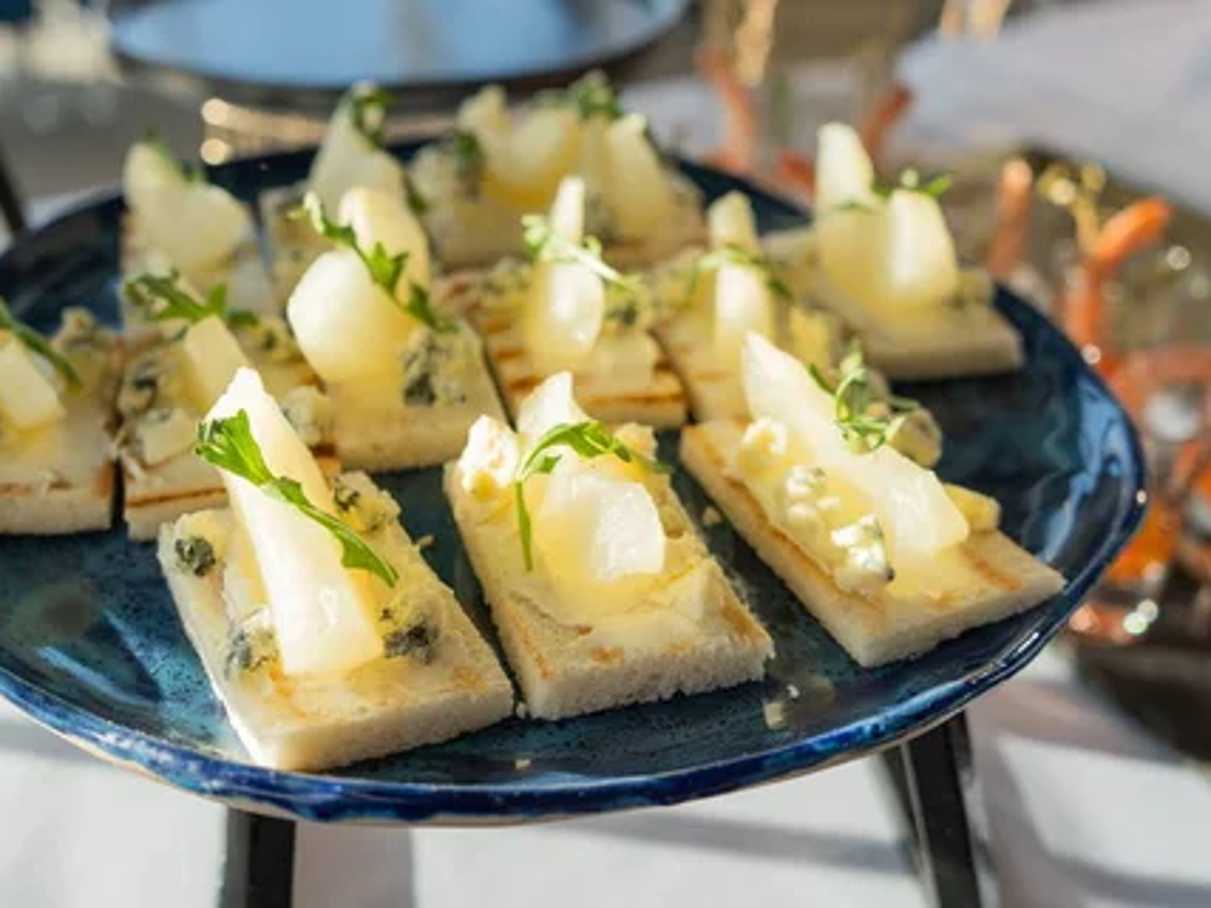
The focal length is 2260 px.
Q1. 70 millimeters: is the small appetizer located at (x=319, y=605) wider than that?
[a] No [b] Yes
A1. a

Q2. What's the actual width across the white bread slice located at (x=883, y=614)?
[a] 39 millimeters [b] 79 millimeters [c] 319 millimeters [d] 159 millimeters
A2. a

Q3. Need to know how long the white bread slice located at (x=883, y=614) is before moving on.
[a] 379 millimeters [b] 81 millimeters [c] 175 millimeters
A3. b

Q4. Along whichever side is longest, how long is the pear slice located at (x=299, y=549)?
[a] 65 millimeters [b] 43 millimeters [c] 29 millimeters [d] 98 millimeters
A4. a

